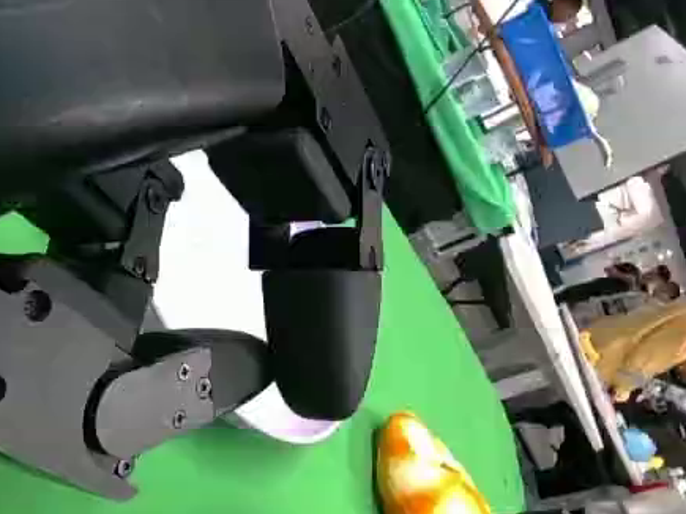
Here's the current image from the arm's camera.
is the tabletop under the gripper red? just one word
no
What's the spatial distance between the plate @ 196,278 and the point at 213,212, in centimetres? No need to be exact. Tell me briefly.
Roughly 5 cm in a straight line.
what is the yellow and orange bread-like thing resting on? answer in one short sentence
it's resting on the green surface.
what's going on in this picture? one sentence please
a dark robot gripper is held over a white dish on a bright green surface, with a bread-like item nearby and a cluttered room in the background.
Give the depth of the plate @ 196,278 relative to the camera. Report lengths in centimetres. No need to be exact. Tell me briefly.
29 cm from the camera.
